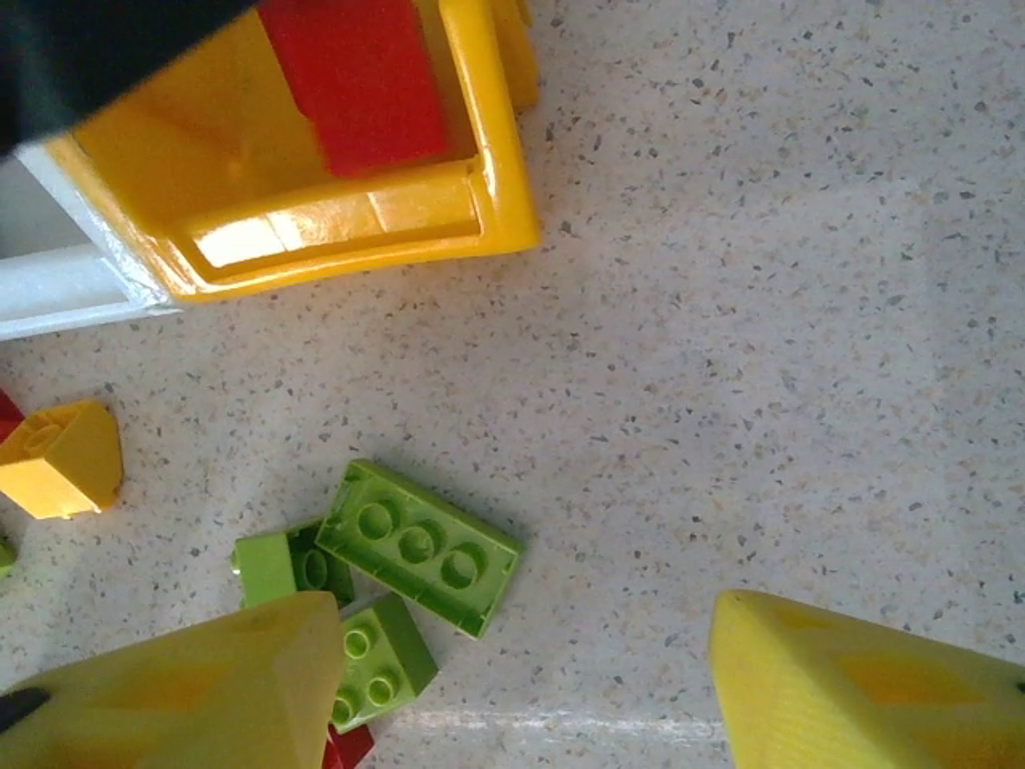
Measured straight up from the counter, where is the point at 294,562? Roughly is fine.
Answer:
approximately 0.03 m
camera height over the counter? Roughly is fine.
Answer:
approximately 0.20 m
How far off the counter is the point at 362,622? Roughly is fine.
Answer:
approximately 0.02 m
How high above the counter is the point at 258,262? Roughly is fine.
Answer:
approximately 0.04 m
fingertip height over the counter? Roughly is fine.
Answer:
approximately 0.11 m
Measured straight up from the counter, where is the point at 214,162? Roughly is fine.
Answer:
approximately 0.02 m
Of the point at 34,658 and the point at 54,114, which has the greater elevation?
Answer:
the point at 54,114
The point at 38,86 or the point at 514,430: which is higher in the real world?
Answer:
the point at 38,86
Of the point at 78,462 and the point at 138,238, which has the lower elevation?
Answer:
the point at 78,462
